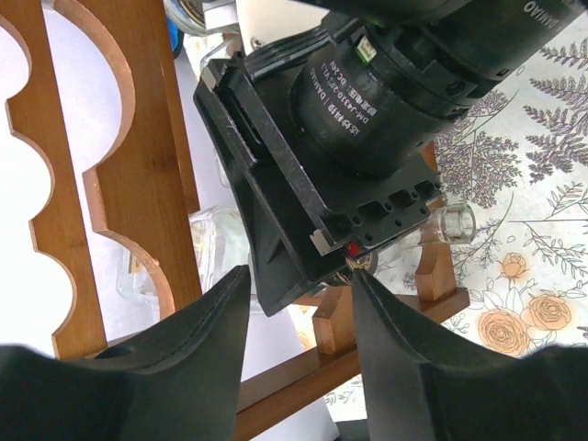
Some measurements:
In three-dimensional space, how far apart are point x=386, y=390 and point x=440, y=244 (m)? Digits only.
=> 0.251
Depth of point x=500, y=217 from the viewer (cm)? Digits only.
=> 29.2
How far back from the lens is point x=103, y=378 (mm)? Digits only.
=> 44
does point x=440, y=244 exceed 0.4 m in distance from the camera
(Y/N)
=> N
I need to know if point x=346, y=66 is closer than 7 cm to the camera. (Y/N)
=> N
